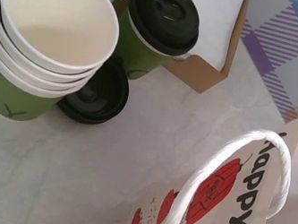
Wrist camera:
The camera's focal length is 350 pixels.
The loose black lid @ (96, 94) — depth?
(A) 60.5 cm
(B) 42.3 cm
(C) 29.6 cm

(B) 42.3 cm

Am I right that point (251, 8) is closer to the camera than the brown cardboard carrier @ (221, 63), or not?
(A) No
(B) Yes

(A) No

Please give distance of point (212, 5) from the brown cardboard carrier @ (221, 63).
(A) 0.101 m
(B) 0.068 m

(A) 0.101 m

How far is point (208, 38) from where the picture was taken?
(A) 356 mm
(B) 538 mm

(B) 538 mm

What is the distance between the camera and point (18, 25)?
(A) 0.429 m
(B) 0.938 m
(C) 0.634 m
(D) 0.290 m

(D) 0.290 m

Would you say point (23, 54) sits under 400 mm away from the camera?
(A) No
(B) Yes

(B) Yes

